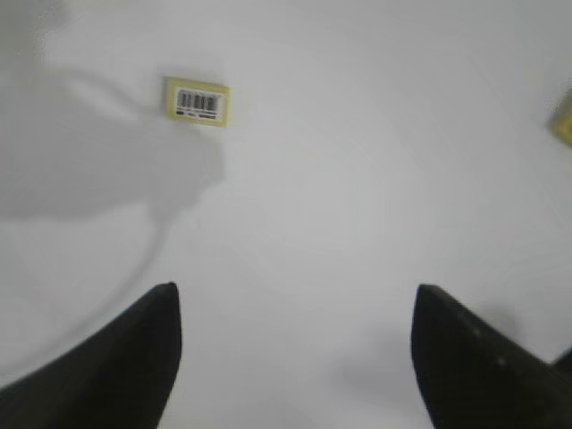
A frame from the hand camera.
lateral and vertical gripper move to the small yellow eraser at [193, 102]: 5.4 cm to the left, then 3.9 cm up.
approach-axis distance from the fingertips to the small yellow eraser at [193, 102]: 14.0 cm.
